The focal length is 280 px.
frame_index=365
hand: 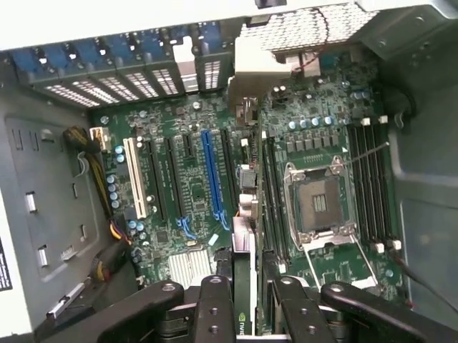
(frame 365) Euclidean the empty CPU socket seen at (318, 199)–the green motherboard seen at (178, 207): 157 mm.
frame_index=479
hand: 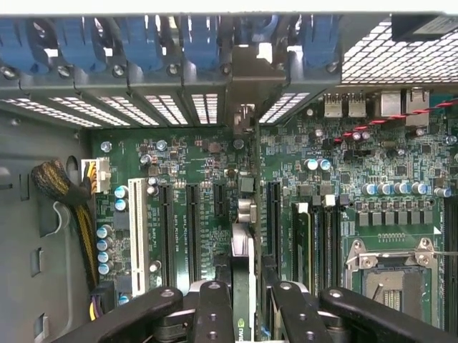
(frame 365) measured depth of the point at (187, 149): 301 mm.
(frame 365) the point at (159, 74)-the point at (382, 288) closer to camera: The point at (159, 74).
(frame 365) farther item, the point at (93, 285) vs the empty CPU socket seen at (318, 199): The empty CPU socket seen at (318, 199).
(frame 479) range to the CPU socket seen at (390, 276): 221 mm.
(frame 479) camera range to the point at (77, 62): 97 mm.
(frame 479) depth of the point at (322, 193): 215 mm.
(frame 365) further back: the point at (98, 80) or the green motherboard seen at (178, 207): The green motherboard seen at (178, 207).
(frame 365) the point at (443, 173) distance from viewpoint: 257 mm.
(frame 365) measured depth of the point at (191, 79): 254 mm.
